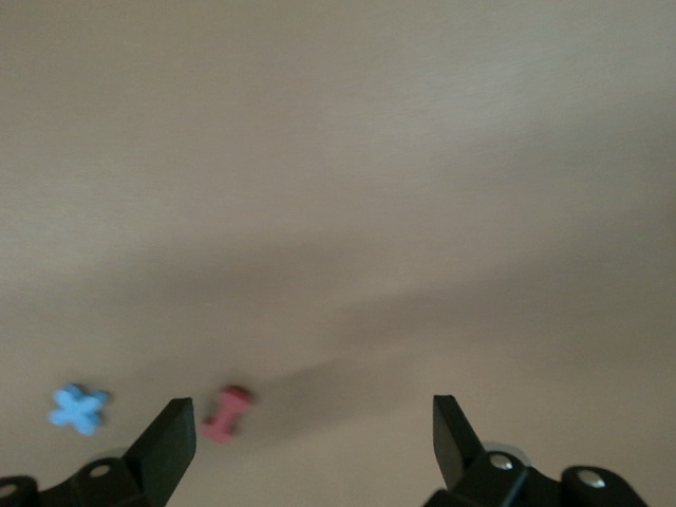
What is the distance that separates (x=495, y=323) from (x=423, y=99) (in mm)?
135

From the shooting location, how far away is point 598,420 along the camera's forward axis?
0.253 m

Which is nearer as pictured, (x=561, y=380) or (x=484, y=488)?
(x=484, y=488)

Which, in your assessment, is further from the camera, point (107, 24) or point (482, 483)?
point (107, 24)

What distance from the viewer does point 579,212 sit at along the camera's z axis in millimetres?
233

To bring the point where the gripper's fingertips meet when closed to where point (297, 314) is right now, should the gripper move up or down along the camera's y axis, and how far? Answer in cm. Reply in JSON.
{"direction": "up", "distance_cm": 2.6}

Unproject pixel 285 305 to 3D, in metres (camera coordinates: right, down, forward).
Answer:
(-0.031, 0.029, 0.236)

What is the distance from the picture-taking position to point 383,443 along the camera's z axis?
25.0 cm

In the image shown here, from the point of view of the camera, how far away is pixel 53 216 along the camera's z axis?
225mm

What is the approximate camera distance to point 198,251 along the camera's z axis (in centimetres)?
23.0

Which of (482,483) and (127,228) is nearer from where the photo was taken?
(482,483)

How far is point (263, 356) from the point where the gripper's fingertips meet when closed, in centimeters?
8.4

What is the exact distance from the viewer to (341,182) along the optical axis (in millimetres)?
227

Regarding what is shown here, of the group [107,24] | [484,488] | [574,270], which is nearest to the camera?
[484,488]

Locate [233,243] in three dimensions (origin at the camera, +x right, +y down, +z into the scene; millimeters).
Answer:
(-60, -7, 230)

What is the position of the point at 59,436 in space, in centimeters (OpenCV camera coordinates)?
(-17.0, 11.0, 24.5)

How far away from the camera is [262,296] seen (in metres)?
0.235

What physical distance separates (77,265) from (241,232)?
0.095 metres

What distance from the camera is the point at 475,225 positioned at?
0.762ft

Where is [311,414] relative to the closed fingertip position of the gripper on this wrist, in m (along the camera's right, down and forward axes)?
(-0.007, 0.037, 0.083)

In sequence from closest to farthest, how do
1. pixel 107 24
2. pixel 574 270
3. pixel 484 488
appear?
pixel 484 488, pixel 107 24, pixel 574 270

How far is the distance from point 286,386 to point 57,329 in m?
0.137

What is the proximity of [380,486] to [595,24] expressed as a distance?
0.965ft

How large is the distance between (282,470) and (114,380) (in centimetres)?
11.5

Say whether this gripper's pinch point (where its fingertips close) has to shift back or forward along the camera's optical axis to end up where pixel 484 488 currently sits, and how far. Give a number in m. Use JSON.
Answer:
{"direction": "back", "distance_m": 0.070}

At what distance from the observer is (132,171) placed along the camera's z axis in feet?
0.731

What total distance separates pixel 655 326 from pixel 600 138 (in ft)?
0.390
